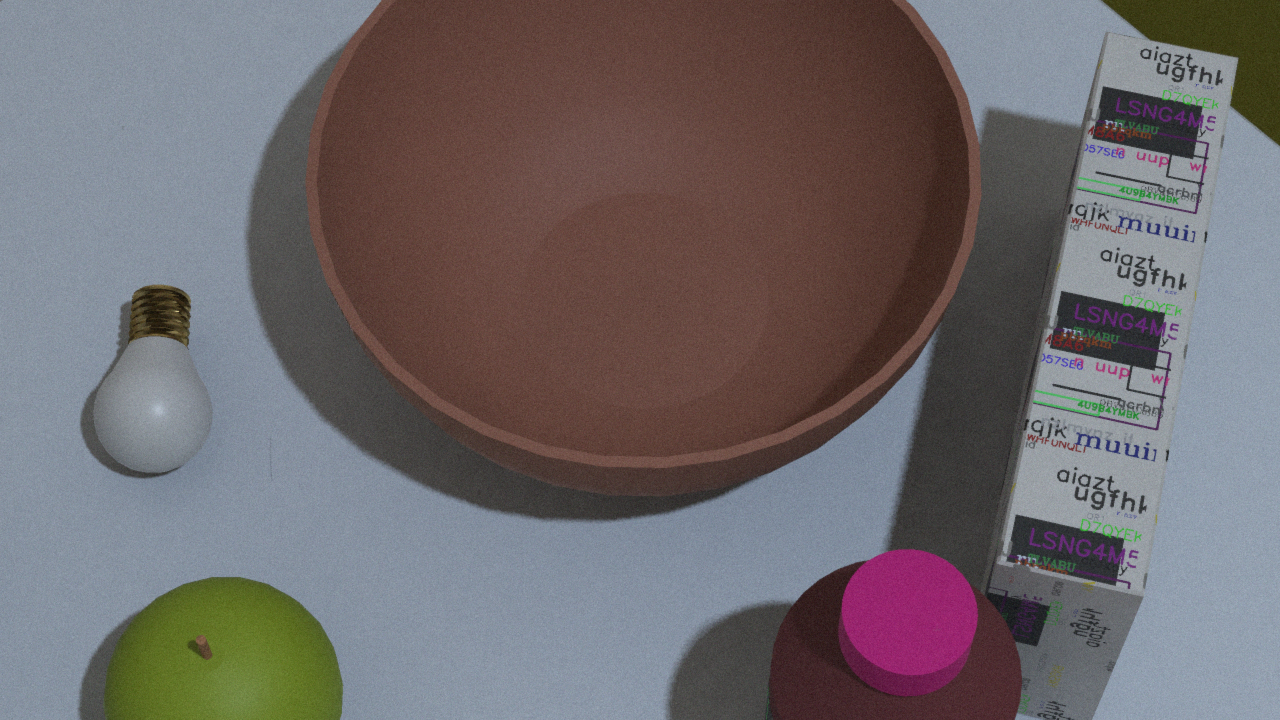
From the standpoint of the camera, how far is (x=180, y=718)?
63.9 cm

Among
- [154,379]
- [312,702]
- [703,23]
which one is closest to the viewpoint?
[312,702]

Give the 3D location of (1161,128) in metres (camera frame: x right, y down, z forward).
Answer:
(0.134, -0.060, 0.671)

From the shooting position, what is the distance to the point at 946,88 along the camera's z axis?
0.70 meters

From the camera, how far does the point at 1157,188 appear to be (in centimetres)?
66.2

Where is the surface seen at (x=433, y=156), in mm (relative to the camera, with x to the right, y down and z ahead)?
(-59, -58, 744)

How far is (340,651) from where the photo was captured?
70.3cm

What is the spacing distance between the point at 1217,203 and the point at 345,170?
0.842ft

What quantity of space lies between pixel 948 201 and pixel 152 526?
9.30 inches

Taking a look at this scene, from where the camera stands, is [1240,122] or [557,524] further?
[1240,122]

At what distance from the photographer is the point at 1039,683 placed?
0.67 m

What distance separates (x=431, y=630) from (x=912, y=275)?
0.16 m

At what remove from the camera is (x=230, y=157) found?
2.549 feet

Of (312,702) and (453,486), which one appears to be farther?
(453,486)

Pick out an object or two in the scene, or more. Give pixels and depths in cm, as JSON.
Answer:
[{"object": "bowl", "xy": [643, 224], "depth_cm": 76.0}, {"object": "bottle", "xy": [894, 647], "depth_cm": 57.1}]

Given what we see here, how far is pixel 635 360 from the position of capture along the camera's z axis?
29.10 inches

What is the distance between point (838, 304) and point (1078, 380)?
4.50 inches

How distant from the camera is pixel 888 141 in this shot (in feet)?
2.40
